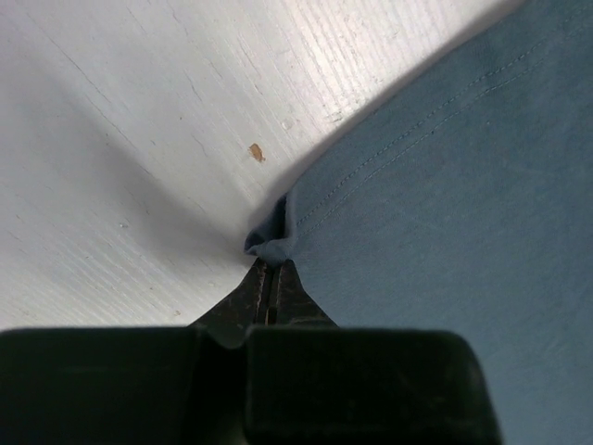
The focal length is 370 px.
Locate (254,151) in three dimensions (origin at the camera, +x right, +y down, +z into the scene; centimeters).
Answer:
(-1.2, -2.5, 12.4)

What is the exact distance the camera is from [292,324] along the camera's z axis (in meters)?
0.082

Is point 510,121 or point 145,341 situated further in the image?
point 510,121

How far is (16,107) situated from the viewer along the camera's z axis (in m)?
0.105

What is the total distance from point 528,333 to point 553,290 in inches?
1.29

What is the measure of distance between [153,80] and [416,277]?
5.30 inches

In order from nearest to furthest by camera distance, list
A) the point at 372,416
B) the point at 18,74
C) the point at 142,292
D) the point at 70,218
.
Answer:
1. the point at 372,416
2. the point at 18,74
3. the point at 70,218
4. the point at 142,292

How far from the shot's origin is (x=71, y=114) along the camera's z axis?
0.108 m

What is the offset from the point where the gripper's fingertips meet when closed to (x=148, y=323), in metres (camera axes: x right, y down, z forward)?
(-0.056, 0.025, 0.008)

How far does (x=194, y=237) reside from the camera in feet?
0.453

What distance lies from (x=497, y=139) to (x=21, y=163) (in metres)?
0.165

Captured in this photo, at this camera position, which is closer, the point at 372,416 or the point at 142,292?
the point at 372,416

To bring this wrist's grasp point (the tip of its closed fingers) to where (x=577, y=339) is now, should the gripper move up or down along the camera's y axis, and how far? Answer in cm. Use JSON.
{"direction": "down", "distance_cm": 5.3}

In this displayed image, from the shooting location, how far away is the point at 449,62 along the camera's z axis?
4.63 inches

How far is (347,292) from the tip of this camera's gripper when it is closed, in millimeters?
38

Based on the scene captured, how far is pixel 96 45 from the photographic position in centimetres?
10.0

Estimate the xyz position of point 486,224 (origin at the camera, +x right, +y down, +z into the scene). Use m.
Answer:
(0.087, -0.001, 0.158)

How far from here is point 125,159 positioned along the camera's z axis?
0.118m

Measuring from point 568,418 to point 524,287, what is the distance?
0.581 ft

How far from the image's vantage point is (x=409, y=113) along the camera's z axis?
12.5 centimetres

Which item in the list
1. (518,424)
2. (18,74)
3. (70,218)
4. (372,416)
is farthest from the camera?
(518,424)

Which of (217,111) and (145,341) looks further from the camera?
(217,111)

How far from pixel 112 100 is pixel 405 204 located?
0.110 metres

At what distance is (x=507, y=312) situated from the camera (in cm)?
19.5

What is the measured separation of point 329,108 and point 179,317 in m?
0.107

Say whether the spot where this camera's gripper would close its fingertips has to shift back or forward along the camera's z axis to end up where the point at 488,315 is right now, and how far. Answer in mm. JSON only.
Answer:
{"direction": "forward", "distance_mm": 44}

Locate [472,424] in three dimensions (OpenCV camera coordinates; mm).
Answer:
(15, 16, 29)
